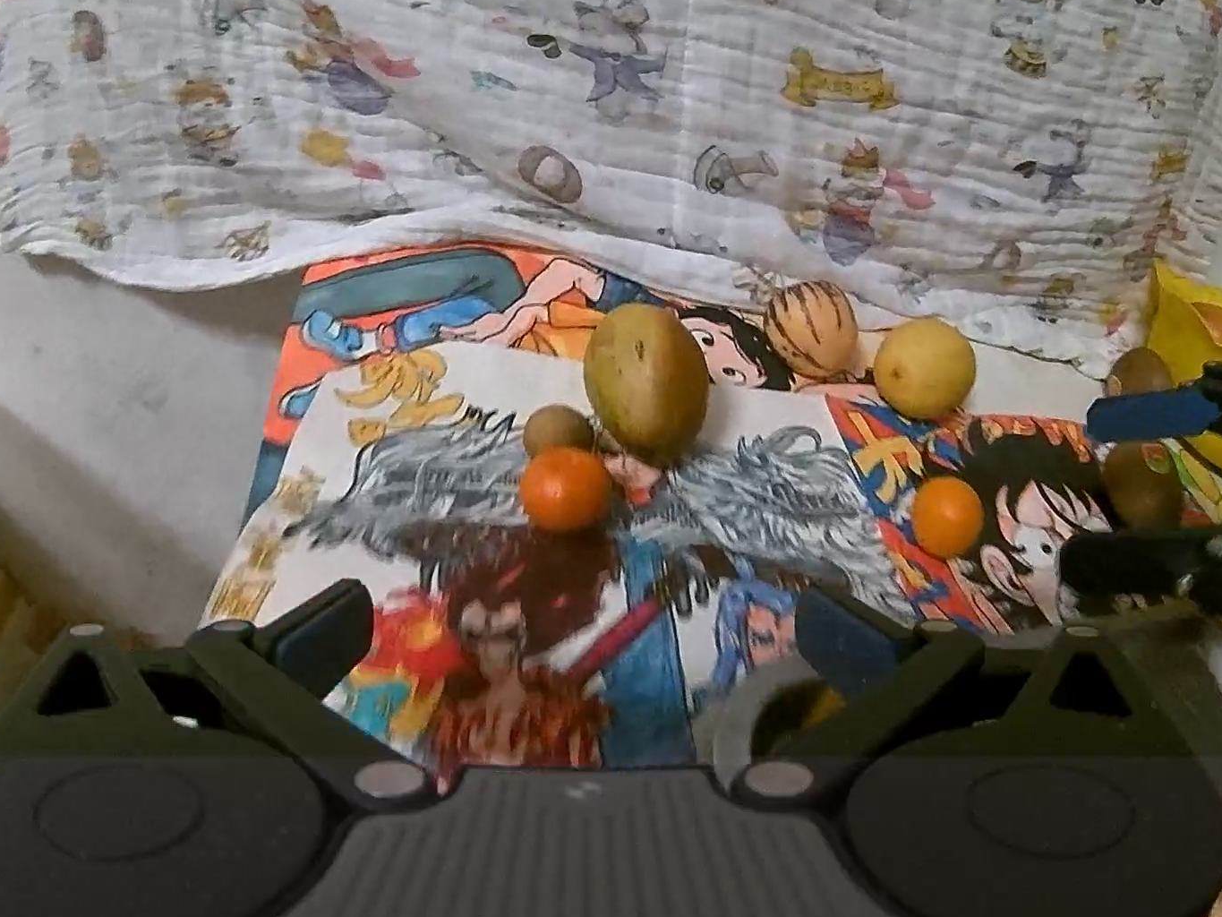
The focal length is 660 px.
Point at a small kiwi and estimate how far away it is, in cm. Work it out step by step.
Position in the image: (558, 427)
Opposite edges: (523, 433), (592, 425)
Apparent size = √((592 − 523)² + (433 − 425)²) = 69 px
True size ≈ 2.8 cm
Distance = focal length × true size / apparent size = 660 × 2.8 / 69 = 26.8 cm
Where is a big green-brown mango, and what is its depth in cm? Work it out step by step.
Position in the image: (647, 377)
Opposite edges: (614, 309), (683, 457)
Apparent size = √((683 − 614)² + (457 − 309)²) = 163 px
True size ≈ 7.0 cm
Distance = focal length × true size / apparent size = 660 × 7.0 / 163 = 28.3 cm
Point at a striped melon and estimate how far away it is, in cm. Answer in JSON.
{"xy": [809, 334], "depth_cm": 33.4}
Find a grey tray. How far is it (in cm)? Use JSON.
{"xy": [756, 718], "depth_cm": 18.2}
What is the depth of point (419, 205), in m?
0.362
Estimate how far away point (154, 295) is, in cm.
41.0
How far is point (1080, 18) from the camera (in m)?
0.271
